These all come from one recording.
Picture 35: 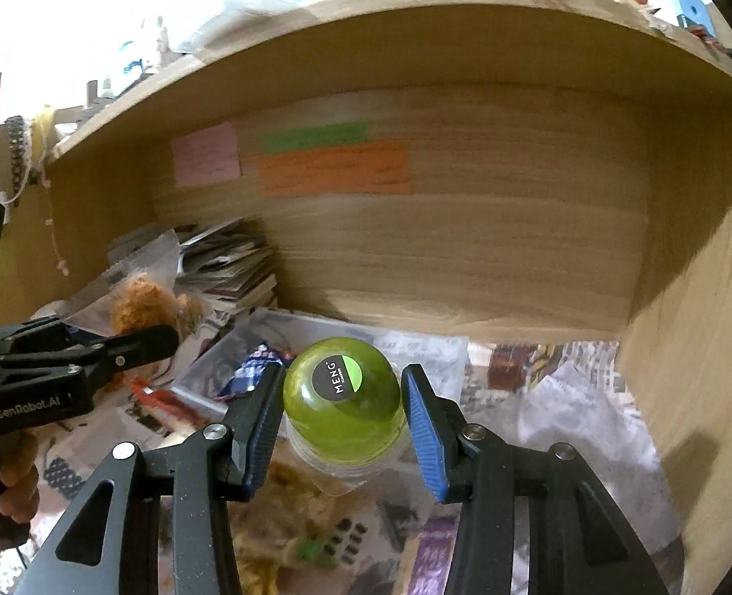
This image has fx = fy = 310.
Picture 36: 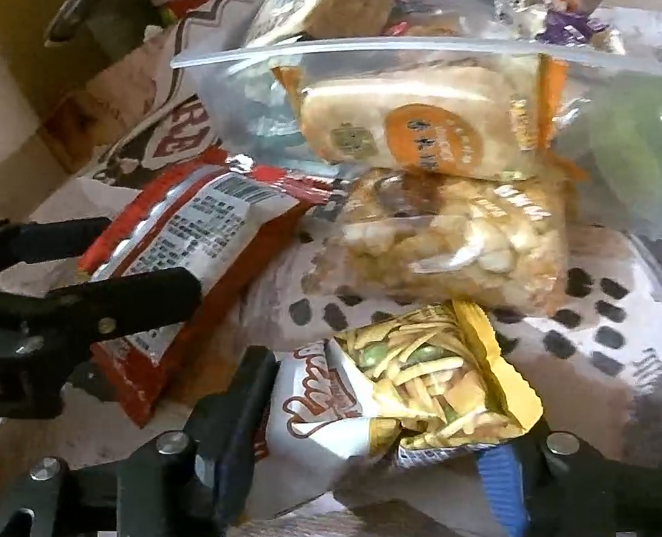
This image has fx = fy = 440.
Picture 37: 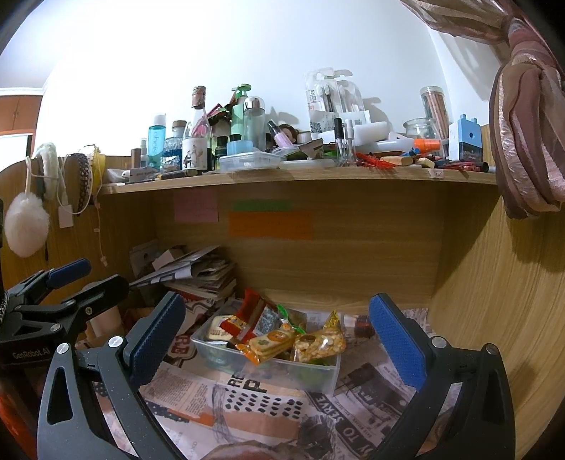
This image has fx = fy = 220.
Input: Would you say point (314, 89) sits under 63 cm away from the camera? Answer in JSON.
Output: {"result": true}
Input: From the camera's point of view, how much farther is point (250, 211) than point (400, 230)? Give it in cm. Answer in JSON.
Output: {"result_cm": 7.8}
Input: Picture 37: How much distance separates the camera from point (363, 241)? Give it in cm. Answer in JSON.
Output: {"result_cm": 46.7}
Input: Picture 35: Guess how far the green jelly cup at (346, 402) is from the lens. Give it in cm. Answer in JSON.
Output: {"result_cm": 10.0}
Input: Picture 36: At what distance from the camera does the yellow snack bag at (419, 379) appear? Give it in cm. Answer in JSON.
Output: {"result_cm": 9.4}
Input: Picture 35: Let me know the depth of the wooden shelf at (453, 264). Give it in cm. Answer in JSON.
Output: {"result_cm": 37.5}
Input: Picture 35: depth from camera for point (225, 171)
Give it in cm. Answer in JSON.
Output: {"result_cm": 40.5}
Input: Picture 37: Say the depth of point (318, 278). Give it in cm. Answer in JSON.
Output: {"result_cm": 51.1}
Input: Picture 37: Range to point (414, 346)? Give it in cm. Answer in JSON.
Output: {"result_cm": 6.3}
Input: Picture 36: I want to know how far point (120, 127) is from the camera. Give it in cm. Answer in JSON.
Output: {"result_cm": 35.2}
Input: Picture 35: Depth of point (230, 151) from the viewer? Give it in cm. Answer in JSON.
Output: {"result_cm": 38.7}
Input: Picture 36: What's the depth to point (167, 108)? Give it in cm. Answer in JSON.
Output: {"result_cm": 30.2}
